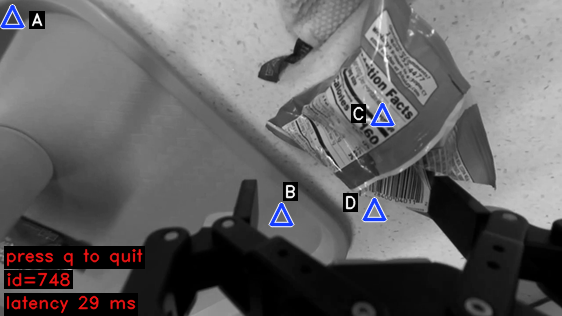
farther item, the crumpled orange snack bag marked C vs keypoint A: keypoint A
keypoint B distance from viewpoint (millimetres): 260
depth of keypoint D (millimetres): 254
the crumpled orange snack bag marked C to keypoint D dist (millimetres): 133
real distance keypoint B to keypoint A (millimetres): 215
